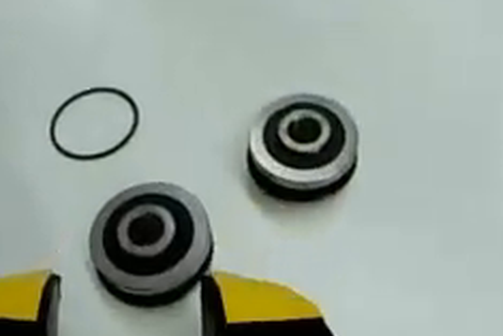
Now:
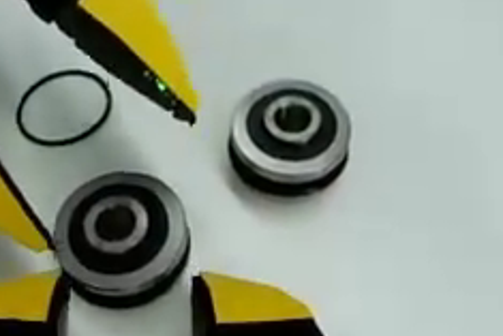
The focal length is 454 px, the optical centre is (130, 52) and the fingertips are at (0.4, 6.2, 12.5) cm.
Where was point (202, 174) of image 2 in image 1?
[222, 183]
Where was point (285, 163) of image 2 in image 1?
[298, 172]
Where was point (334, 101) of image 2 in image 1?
[343, 113]
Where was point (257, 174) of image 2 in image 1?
[273, 182]
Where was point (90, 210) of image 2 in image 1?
[123, 218]
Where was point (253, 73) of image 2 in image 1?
[269, 87]
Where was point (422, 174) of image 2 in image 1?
[426, 177]
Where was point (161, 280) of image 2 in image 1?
[187, 281]
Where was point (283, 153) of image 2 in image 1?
[296, 162]
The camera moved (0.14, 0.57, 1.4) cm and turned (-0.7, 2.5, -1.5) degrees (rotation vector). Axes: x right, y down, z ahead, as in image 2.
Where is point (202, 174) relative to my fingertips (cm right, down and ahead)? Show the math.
Same point in image 1: (222, 183)
Lens distortion: small
Corrected for the turn = (222, 183) rotated by (0.7, -2.5, 1.5) degrees = (198, 178)
Parallax in x = 198 − 202 = -4 px, too small to triangulate
Depth by eye ≈ 15.9 cm
Right of the camera = (x − centre x) × depth ÷ focal length = (202 − 130) × 15.9 ÷ 454 = 2.5 cm
Down from the camera = (y − centre y) × depth ÷ focal length = (174 − 52) × 15.9 ÷ 454 = 4.3 cm
From the fingertips = (right, down, depth) − fingertips = (2.5, 4.3, 15.9) − (0.4, 6.2, 12.5) = (2.1, -1.9, 3.4) cm
If I closed now, would that point be between the fingertips? no
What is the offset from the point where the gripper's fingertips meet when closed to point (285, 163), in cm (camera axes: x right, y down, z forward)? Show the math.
Same point in image 1: (298, 172)
Lens distortion: too large to triangulate
Depth by eye ≈ 13.4 cm
Right of the camera ≈ 4.9 cm
Down from the camera ≈ 3.5 cm
From the fingertips = (right, down, depth) − fingertips = (4.9, 3.5, 13.4) − (0.4, 6.2, 12.5) = (4.5, -2.7, 0.9) cm
If I closed now, would that point be between the fingertips? no
